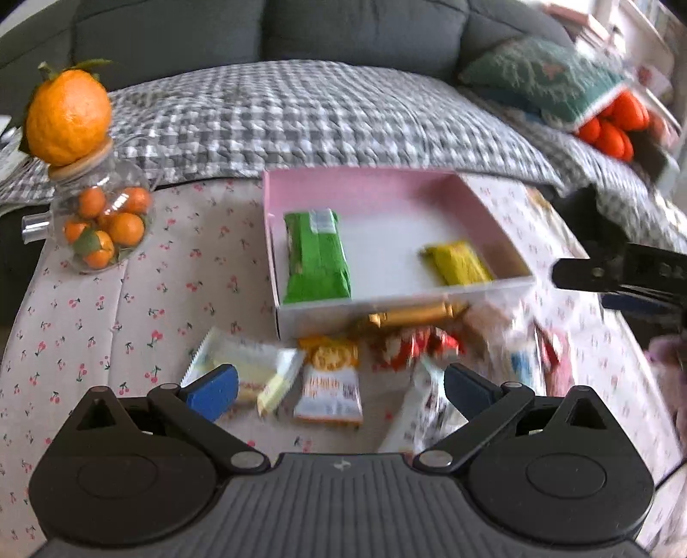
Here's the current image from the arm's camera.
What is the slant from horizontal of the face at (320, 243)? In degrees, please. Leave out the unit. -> 4
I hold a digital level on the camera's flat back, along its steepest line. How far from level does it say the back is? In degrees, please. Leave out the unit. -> 41
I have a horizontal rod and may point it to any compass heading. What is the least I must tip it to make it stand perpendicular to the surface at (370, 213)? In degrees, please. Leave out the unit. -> 89
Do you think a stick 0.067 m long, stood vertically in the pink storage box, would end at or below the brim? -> No.
